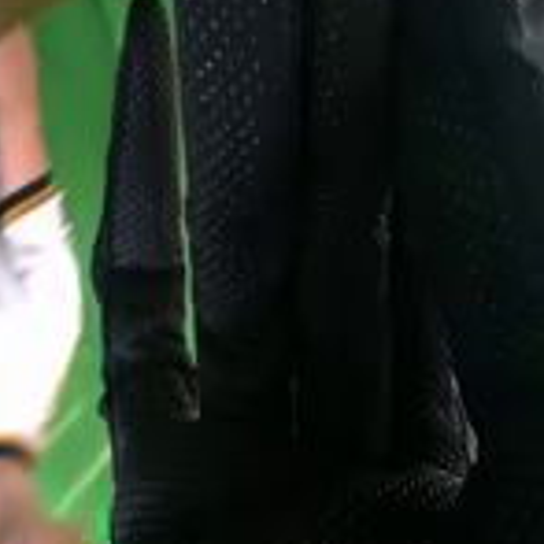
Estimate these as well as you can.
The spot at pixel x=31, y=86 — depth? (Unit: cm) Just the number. 70.4
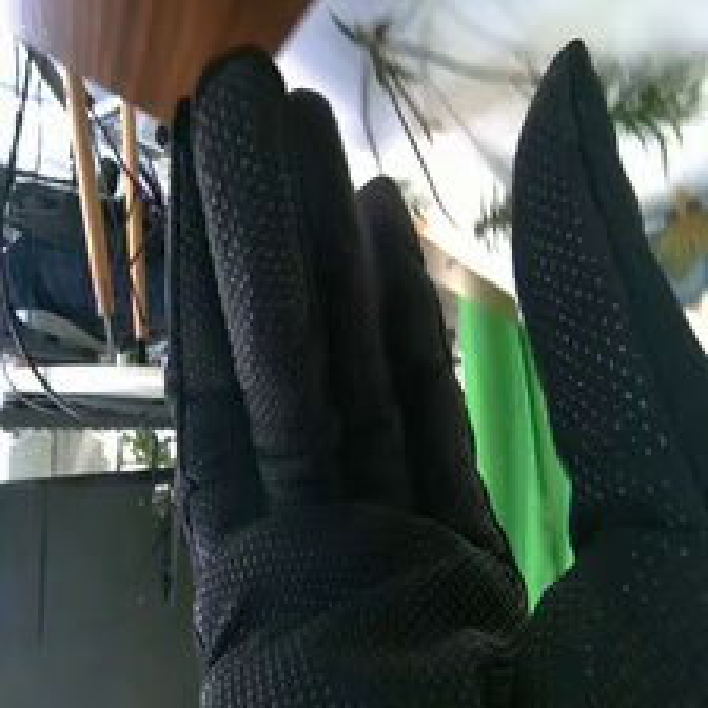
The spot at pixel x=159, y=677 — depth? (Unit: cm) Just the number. 63.0
